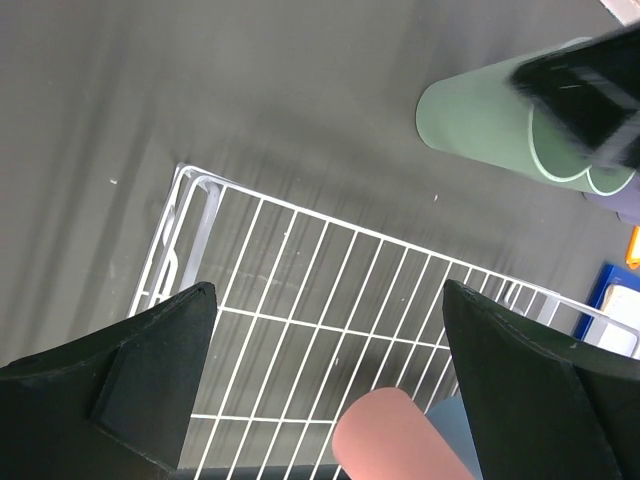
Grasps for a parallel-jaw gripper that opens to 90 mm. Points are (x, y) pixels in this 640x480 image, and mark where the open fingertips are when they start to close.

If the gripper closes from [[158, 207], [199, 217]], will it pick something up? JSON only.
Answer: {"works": true}

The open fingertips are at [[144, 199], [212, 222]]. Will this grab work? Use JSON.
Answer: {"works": true}

